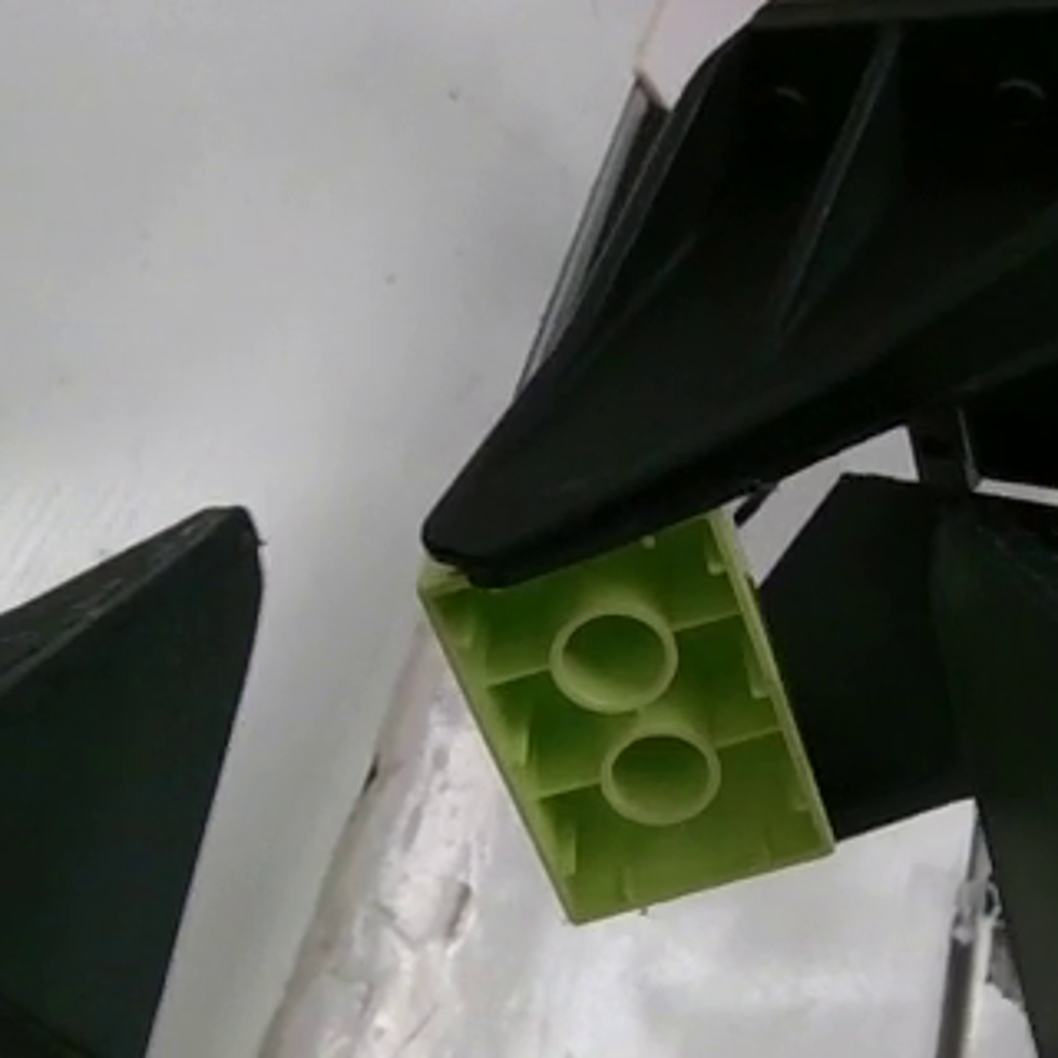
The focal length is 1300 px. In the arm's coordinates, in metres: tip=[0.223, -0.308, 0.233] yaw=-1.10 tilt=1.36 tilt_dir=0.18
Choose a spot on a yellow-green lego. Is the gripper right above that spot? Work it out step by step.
Yellow-green lego: pixel (616, 676)
Where the gripper would land: (587, 536)
Error right in the picture ≈ -0.001 m
Error up in the picture ≈ -0.016 m
Picture right, in the arm's axes = (cos(yaw), sin(yaw)) = (cos(-1.10), sin(-1.10)) = (0.454, -0.891)
Picture up, in the arm's axes = (-sin(yaw), cos(yaw)) = (0.891, 0.454)
Move = error right × picture right + error up × picture up = -0.001 × (0.454, -0.891) + (-0.016) × (0.891, 0.454) = (-0.015, -0.006) m
Target = tip + move = (0.223, -0.308) + (-0.015, -0.006) = (0.208, -0.314) m
Length of the move = √((-0.015)² + (-0.006)²) = 0.016 m
Lined up (within 0.02 m)? 0.016 < 0.02, so yes
